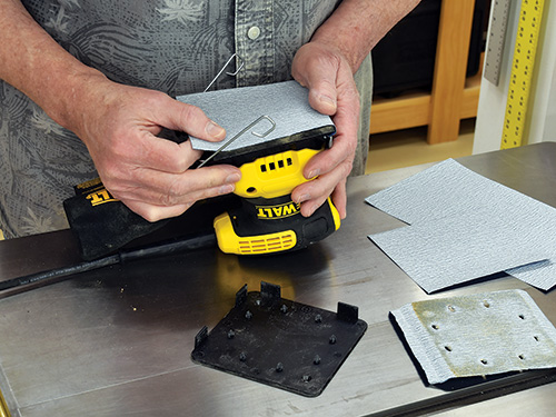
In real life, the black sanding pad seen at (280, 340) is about 0.117 meters long.
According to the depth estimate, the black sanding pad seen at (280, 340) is 0.739 meters from the camera.
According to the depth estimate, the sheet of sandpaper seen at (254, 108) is 0.796 meters from the camera.
